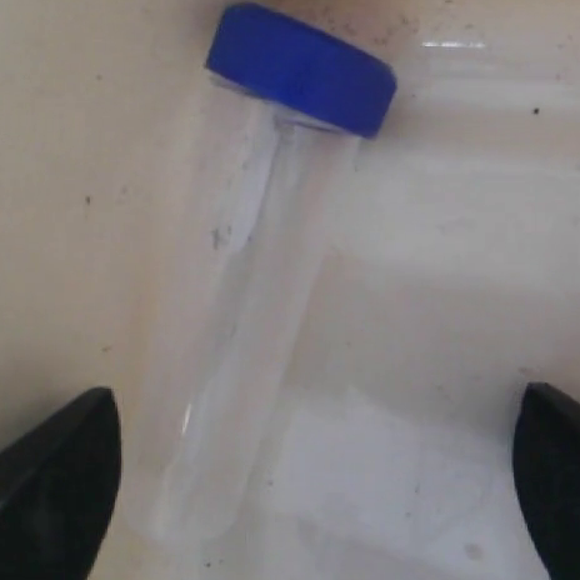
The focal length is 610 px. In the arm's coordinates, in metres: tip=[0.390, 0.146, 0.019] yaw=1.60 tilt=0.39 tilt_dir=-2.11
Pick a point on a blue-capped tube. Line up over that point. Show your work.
Blue-capped tube: pixel (253, 330)
Where the gripper would land: (343, 401)
Error right in the picture ≈ -0.022 m
Error up in the picture ≈ 0.014 m
Picture right, in the arm's axes = (cos(yaw), sin(yaw)) = (cos(1.60), sin(1.60)) = (-0.029, 1.000)
Picture up, in the arm's axes = (-sin(yaw), cos(yaw)) = (-1.000, -0.029)
Move = error right × picture right + error up × picture up = -0.022 × (-0.029, 1.000) + 0.014 × (-1.000, -0.029) = (-0.013, -0.022) m
Goal = tip + move = (0.390, 0.146) + (-0.013, -0.022) = (0.377, 0.124) m
Distance to move = √((-0.013)² + (-0.022)²) = 0.026 m
Lined up before the move (within 0.02 m)? 0.026 ≥ 0.02, so no
